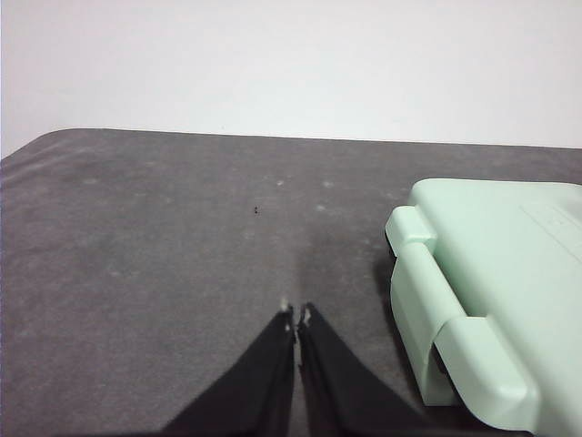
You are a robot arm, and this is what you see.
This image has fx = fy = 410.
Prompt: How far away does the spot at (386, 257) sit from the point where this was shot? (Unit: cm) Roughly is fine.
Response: ~40 cm

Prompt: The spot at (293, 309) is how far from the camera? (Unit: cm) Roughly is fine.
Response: ~32 cm

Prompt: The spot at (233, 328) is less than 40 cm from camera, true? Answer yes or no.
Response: yes

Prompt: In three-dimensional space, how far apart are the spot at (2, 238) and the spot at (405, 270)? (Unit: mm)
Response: ~368 mm

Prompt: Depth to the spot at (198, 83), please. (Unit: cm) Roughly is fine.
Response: ~66 cm

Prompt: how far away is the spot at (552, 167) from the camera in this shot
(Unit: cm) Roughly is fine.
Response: ~65 cm

